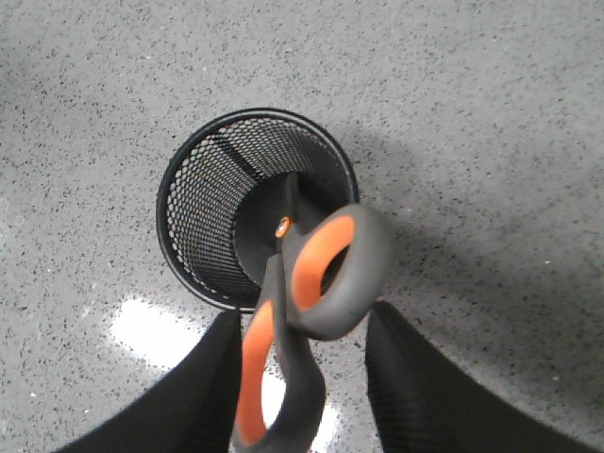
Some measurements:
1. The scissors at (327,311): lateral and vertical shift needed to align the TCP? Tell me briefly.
The move is 0.4 centimetres to the right and 1.6 centimetres up.
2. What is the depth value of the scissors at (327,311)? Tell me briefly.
About 10.1 centimetres.
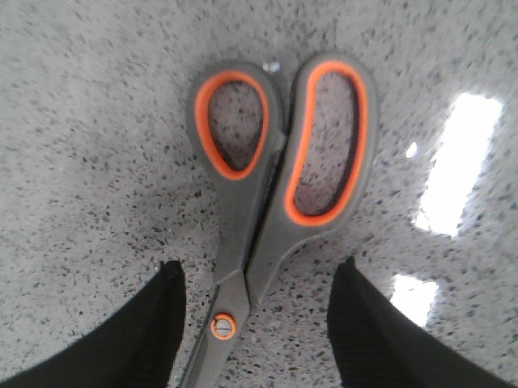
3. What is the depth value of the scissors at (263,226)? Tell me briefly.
About 16.2 centimetres.
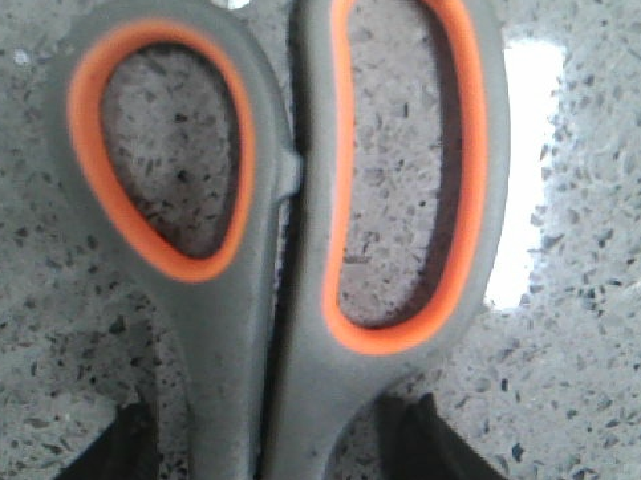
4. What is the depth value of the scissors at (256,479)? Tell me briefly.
About 12.1 centimetres.
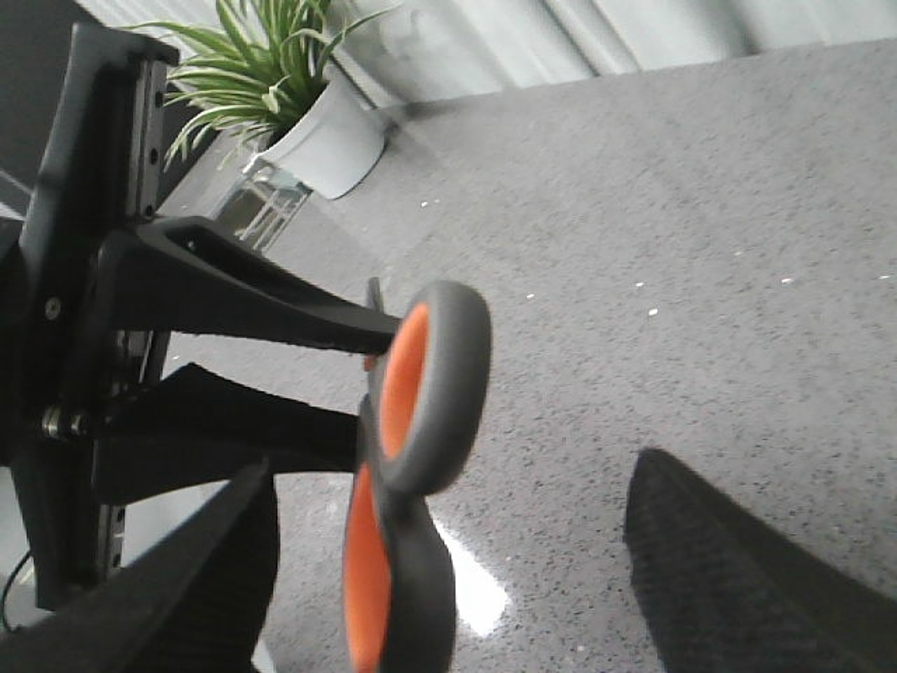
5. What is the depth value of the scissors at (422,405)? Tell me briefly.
About 11.4 centimetres.
